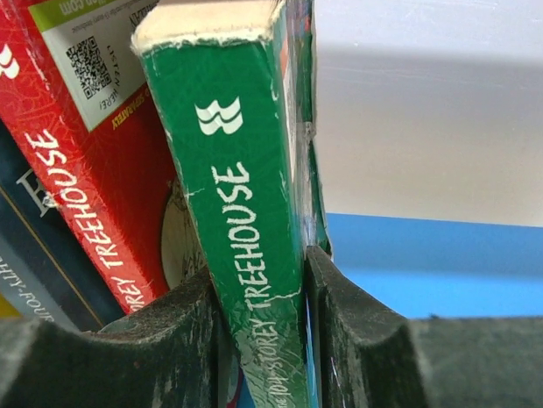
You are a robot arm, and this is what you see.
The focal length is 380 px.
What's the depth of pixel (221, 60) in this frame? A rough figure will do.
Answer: 0.06 metres
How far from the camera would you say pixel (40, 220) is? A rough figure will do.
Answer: 0.11 metres
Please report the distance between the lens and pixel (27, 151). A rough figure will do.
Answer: 0.09 metres
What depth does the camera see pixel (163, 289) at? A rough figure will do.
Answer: 0.12 metres
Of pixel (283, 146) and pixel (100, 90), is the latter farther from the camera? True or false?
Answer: true
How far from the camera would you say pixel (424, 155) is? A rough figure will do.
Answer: 0.40 metres
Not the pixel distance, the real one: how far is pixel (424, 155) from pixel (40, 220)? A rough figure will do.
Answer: 0.38 metres
